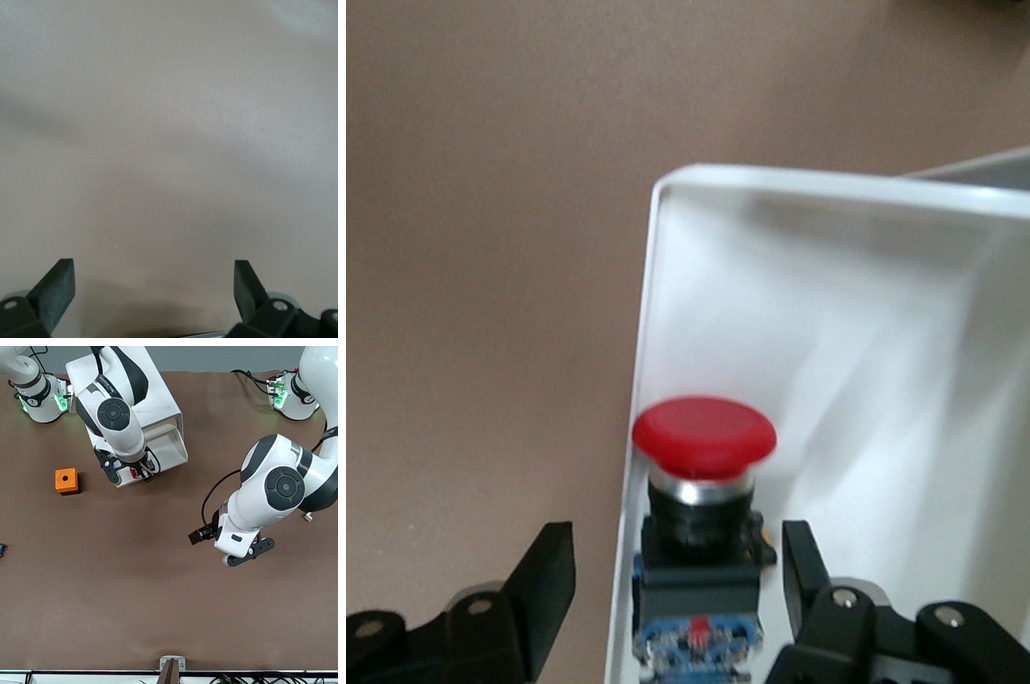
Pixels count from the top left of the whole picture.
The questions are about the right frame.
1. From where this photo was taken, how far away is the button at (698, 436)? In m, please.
0.132 m
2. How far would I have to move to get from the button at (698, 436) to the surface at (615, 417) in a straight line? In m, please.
0.203 m
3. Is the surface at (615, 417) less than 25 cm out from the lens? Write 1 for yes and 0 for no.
0
